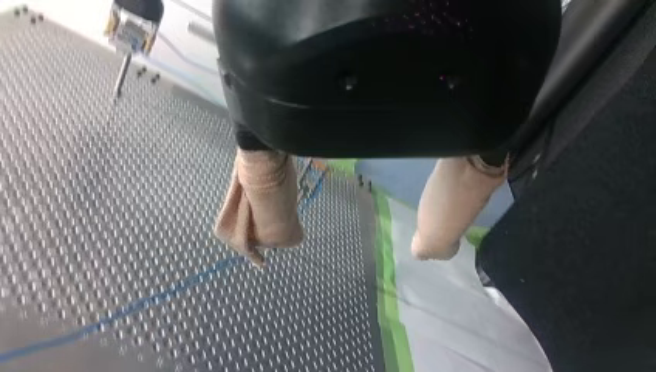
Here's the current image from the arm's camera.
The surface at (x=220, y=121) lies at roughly 985mm from the camera.
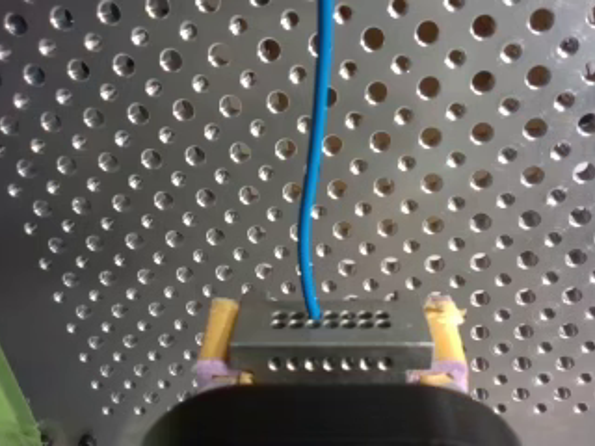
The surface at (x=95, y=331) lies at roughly 302mm from the camera.
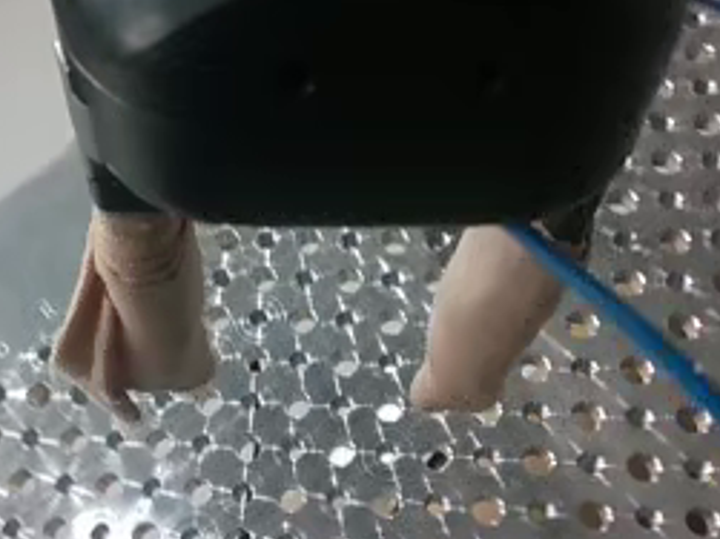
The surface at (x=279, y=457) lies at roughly 258mm from the camera.
